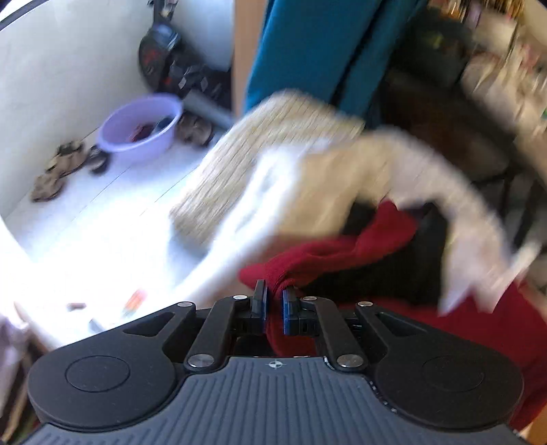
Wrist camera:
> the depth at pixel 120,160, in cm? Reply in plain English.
The depth of pixel 120,160 is 106.9 centimetres.
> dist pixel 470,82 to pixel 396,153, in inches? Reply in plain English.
Pixel 470,82 and pixel 396,153 sit about 10.3 inches from each other.
